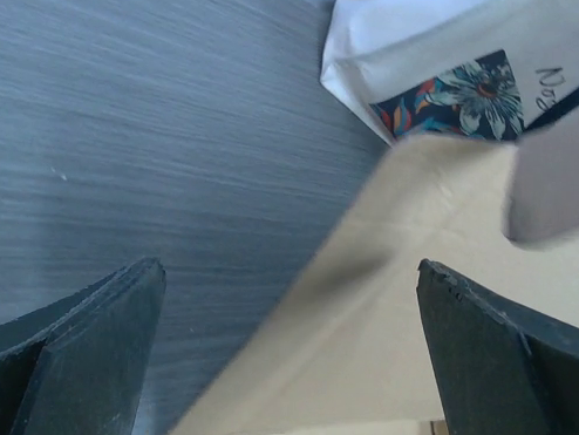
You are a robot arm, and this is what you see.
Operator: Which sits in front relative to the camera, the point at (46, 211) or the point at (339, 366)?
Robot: point at (339, 366)
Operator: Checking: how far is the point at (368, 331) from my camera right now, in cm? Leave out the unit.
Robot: 18.5
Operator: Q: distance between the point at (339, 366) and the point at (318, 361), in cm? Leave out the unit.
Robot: 1.6
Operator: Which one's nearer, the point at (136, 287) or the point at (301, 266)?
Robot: point at (136, 287)
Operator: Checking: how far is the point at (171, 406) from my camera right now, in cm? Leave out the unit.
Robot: 26.6
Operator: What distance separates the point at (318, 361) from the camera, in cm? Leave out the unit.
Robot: 19.2
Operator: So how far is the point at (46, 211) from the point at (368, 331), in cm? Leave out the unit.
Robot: 18.0
